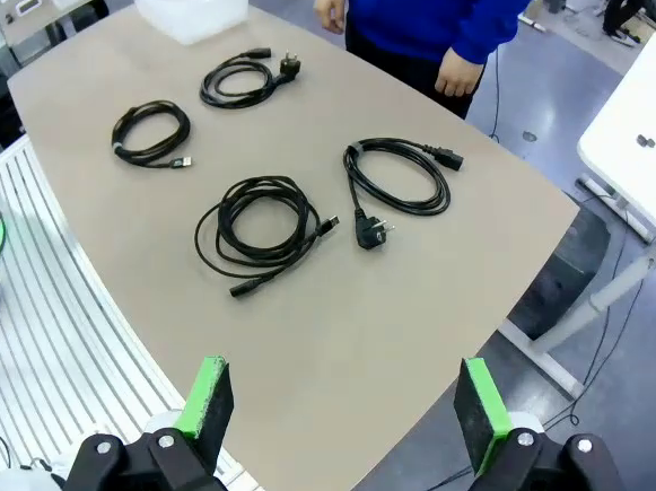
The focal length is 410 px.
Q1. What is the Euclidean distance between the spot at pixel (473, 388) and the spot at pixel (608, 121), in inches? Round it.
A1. roughly 34 inches

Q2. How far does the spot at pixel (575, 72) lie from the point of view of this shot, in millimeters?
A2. It's roughly 2267 millimeters from the lens.

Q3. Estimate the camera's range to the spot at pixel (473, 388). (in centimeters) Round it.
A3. Close to 12 centimeters.

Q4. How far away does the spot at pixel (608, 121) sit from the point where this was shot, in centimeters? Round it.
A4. About 71 centimeters.

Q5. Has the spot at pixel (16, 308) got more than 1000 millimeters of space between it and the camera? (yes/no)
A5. No.

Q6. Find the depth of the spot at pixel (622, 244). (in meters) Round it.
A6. 1.57 meters from the camera.

